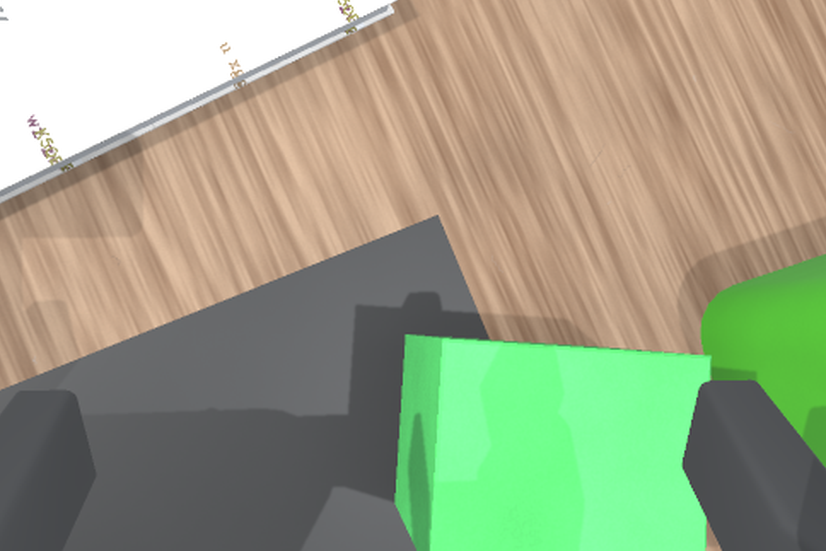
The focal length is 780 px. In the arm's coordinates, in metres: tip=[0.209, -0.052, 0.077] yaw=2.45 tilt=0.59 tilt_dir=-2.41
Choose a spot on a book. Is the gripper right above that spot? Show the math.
Book: pixel (81, 11)
Spot straight below the gripper: (350, 377)
Gap right in the picture: about -0.082 m
Gap up in the picture: about 0.114 m
Picture right, in the arm's axes = (cos(yaw), sin(yaw)) = (cos(2.45), sin(2.45)) = (-0.770, 0.638)
Picture up, in the arm's axes = (-sin(yaw), cos(yaw)) = (-0.638, -0.770)
Move = gap right * picture right + gap up * picture up = -0.082 * (-0.770, 0.638) + 0.114 * (-0.638, -0.770) = (-0.010, -0.140) m
Goal = tip + move = (0.209, -0.052) + (-0.010, -0.140) = (0.199, -0.192) m
Length of the move = sqrt((-0.010)^2 + (-0.140)^2) = 0.140 m
Lined up (within 0.02 m)? 0.140 >= 0.02, so no
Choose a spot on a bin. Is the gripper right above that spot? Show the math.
Bin: pixel (823, 382)
Spot straight below the gripper: (350, 377)
Gap right in the picture: about 0.122 m
Gap up in the picture: about 0.001 m
Picture right, in the arm's axes = (cos(yaw), sin(yaw)) = (cos(2.45), sin(2.45)) = (-0.770, 0.638)
Picture up, in the arm's axes = (-sin(yaw), cos(yaw)) = (-0.638, -0.770)
Move = gap right * picture right + gap up * picture up = 0.122 * (-0.770, 0.638) + 0.001 * (-0.638, -0.770) = (-0.095, 0.077) m
Goal = tip + move = (0.209, -0.052) + (-0.095, 0.077) = (0.114, 0.025) m
Length of the move = sqrt((-0.095)^2 + 0.077^2) = 0.122 m
Lined up (within 0.02 m)? 0.122 >= 0.02, so no
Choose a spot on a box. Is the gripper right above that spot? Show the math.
Box: pixel (550, 461)
Spot straight below the gripper: (350, 377)
Gap right in the picture: about 0.043 m
Gap up in the picture: about -0.015 m
Picture right, in the arm's axes = (cos(yaw), sin(yaw)) = (cos(2.45), sin(2.45)) = (-0.770, 0.638)
Picture up, in the arm's axes = (-sin(yaw), cos(yaw)) = (-0.638, -0.770)
Move = gap right * picture right + gap up * picture up = 0.043 * (-0.770, 0.638) + (-0.015) * (-0.638, -0.770) = (-0.024, 0.039) m
Goal = tip + move = (0.209, -0.052) + (-0.024, 0.039) = (0.185, -0.013) m
Length of the move = sqrt((-0.024)^2 + 0.039^2) = 0.046 m
Lined up (within 0.02 m)? 0.046 >= 0.02, so no
